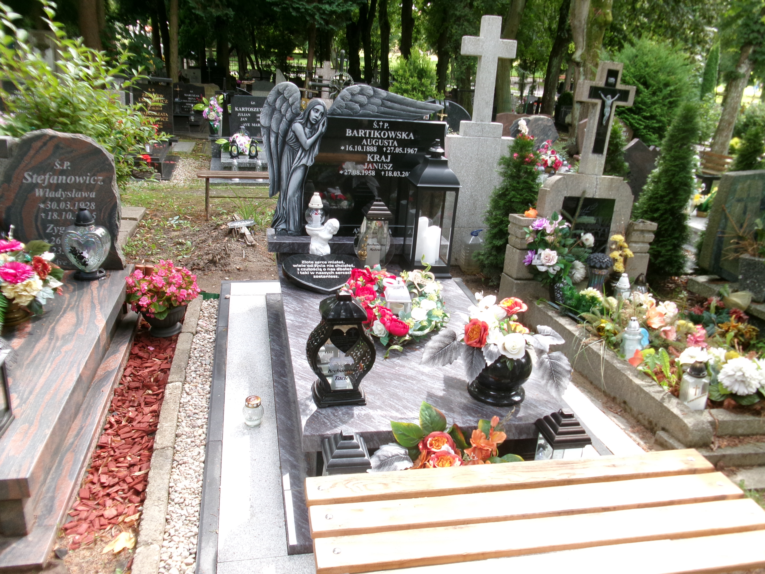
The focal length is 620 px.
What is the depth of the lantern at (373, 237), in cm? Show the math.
Edges: (380, 199), (362, 264)
Real size: about 36.2 cm
Apparent size = sqrt((380 - 362)^2 + (264 - 199)^2) = 67 px
Distance from the camera = focal length * real size / apparent size = 620 * 36.2 / 67 = 335.0 cm
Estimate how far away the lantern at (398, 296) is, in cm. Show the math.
Edges: (396, 277), (396, 314)
Real size: about 16.7 cm
Apparent size = 314 - 277 = 37 px
Distance from the camera = focal length * real size / apparent size = 620 * 16.7 / 37 = 279.8 cm
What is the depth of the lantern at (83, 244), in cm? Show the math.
Edges: (84, 207), (84, 280)
Real size: about 34.9 cm
Apparent size = 280 - 207 = 73 px
Distance from the camera = focal length * real size / apparent size = 620 * 34.9 / 73 = 296.4 cm
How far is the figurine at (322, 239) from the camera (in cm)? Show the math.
Edges: (329, 219), (328, 254)
Real size: about 18.4 cm
Apparent size = sqrt((329 - 328)^2 + (254 - 219)^2) = 35 px
Distance from the camera = focal length * real size / apparent size = 620 * 18.4 / 35 = 325.9 cm
